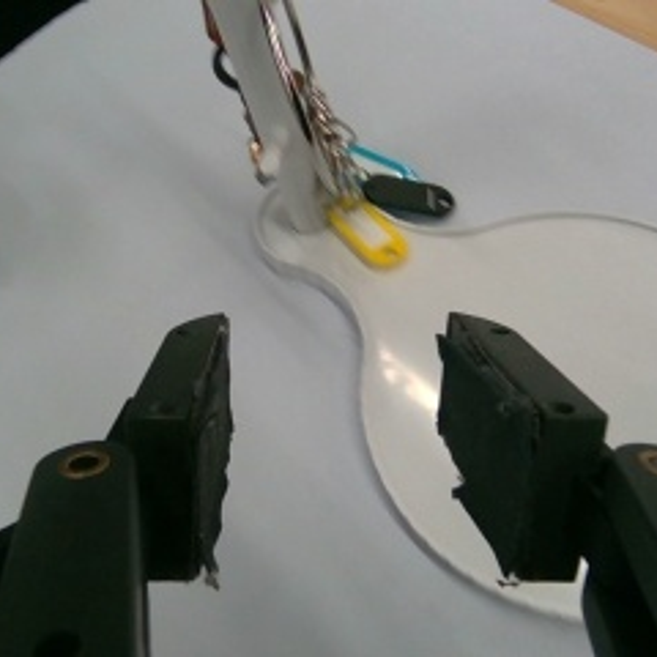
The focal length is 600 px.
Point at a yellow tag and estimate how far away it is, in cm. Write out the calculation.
Location: (362, 225)
Edges: (350, 248), (385, 217)
Size in pixels = sqrt((385 - 350)^2 + (248 - 217)^2) = 47 px
True size ≈ 2.3 cm
Distance from the camera = focal length * true size / size in pixels = 600 * 2.3 / 47 = 29.4 cm
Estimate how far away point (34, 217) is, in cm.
36.8
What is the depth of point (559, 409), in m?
0.07
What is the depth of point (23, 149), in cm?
39.8
